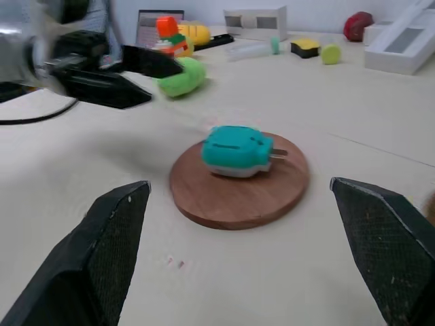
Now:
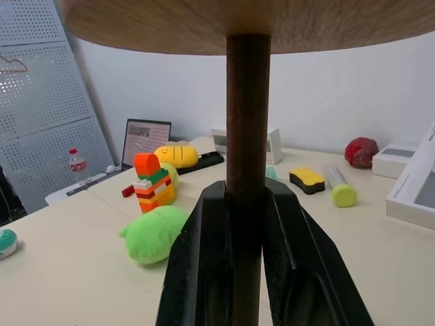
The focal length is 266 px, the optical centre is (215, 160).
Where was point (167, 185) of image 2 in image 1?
[184, 49]
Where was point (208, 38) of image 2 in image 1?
out of view
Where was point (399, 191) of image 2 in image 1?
[376, 45]
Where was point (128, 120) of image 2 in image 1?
[140, 11]
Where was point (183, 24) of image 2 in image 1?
out of view
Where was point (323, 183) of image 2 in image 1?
[317, 49]
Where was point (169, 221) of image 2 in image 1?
[189, 64]
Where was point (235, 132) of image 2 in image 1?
moved
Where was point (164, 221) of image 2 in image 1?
[185, 63]
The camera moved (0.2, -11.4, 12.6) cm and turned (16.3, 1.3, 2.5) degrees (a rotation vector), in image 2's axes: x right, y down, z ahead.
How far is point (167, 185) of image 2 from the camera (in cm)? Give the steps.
Match in image 1: (184, 49)
Lens distortion: small
Without the rotation = (184, 49) rotated by (-16.3, -1.3, -2.5) degrees = (177, 132)
Shift in y = 132 - 185 = -53 px
Pixels from centre = 132 - 160 = -28 px
Depth = (focal length * move down - pixels from centre * move ahead) / shift = (266 * (-11.4) - (-28) * 12.6) / (-53) = (-3032.4 - (-352.8)) / (-53) = -2679.6 / (-53) = 50.6 cm
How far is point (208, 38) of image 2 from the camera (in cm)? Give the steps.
Match in image 1: out of view, so can't triangulate
Depth by eye ≈ 7.6 cm
